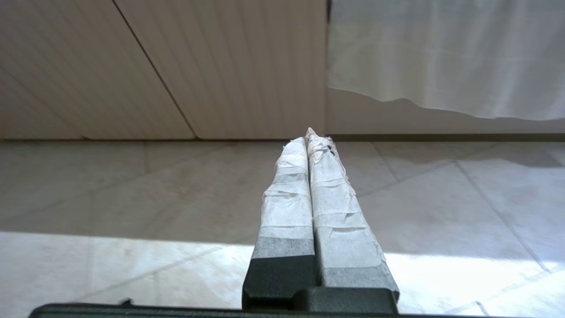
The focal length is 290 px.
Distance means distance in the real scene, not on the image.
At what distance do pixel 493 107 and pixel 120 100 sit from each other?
39.85 inches

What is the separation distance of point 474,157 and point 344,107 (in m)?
0.429

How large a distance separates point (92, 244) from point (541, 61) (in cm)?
124.1

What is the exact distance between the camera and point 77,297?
30.14 inches

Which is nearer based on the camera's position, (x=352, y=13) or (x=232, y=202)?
(x=352, y=13)

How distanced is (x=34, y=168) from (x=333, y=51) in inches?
45.20

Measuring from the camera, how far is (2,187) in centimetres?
100.1

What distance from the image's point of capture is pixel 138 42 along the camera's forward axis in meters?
0.647

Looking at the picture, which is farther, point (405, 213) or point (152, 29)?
point (405, 213)

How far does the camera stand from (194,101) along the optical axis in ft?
2.642

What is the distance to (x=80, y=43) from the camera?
0.662m

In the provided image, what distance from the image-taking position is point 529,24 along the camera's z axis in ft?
1.796

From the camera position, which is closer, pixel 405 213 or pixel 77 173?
pixel 405 213

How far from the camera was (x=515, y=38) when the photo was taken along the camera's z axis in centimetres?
56.7

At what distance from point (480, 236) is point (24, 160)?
1549mm

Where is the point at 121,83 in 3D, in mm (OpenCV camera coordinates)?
(-447, -209, 766)

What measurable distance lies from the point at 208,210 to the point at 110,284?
0.324 m

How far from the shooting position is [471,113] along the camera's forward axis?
0.724m

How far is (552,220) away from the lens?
733 millimetres

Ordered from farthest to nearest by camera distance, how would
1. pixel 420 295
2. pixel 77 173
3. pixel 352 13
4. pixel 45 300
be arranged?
pixel 77 173 > pixel 45 300 > pixel 420 295 > pixel 352 13

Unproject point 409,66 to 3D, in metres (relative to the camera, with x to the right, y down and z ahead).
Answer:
(0.281, -0.214, 0.641)

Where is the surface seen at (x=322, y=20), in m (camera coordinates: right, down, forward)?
(0.074, -0.281, 0.566)

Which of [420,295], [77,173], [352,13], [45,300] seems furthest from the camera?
[77,173]
